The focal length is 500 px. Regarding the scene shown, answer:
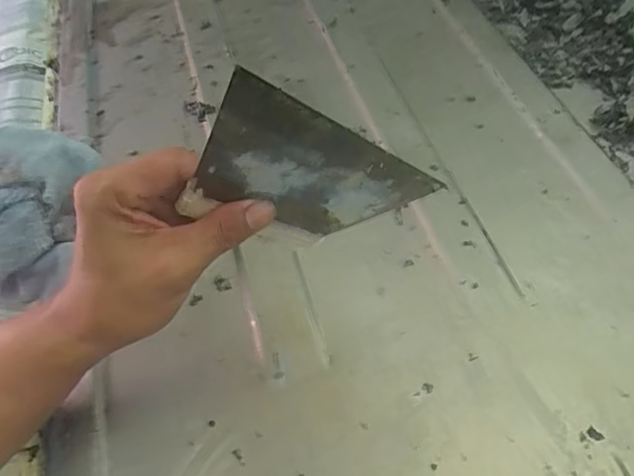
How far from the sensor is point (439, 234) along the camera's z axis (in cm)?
41.1

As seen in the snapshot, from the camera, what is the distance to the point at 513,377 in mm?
344

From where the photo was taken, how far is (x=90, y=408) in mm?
345

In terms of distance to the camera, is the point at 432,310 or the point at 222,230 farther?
the point at 432,310

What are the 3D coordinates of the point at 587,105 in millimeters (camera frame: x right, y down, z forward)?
(275, -135, 509)

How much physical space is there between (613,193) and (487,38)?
24.9 cm

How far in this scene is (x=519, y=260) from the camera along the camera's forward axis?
399 millimetres

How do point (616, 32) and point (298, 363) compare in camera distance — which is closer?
point (298, 363)

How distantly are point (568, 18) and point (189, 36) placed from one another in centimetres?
44.8

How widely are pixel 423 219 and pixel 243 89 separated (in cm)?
24.5

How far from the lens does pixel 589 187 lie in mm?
448

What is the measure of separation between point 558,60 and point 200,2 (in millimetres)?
433

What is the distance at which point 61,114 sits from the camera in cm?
53.7

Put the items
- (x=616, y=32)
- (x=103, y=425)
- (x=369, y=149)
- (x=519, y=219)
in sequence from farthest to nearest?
(x=616, y=32)
(x=519, y=219)
(x=103, y=425)
(x=369, y=149)

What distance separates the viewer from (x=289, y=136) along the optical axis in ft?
0.778

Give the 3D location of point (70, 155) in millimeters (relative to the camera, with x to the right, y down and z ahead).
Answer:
(-190, -64, 387)

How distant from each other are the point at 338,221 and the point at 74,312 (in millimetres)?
157

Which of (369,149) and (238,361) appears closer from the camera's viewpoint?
(369,149)

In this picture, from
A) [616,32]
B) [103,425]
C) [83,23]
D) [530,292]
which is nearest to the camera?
[103,425]

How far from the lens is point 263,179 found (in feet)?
0.865

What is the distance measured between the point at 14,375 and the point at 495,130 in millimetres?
443

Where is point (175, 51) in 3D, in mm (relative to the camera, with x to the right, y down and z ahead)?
(-165, -218, 586)

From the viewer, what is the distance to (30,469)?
0.335 m
